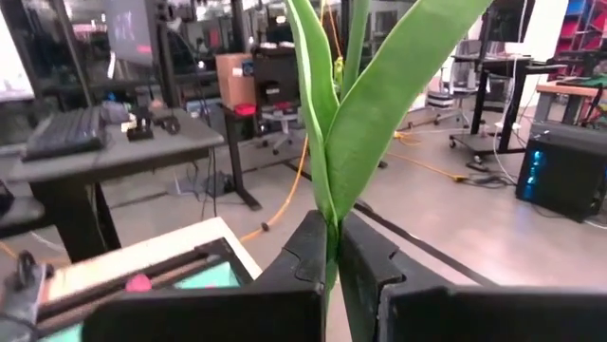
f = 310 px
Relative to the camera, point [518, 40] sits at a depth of 2.7m.
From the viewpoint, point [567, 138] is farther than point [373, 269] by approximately 2.0m.
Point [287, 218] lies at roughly 2.3m from the camera.
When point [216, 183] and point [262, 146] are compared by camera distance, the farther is point [262, 146].
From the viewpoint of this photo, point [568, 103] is 2.2m away.
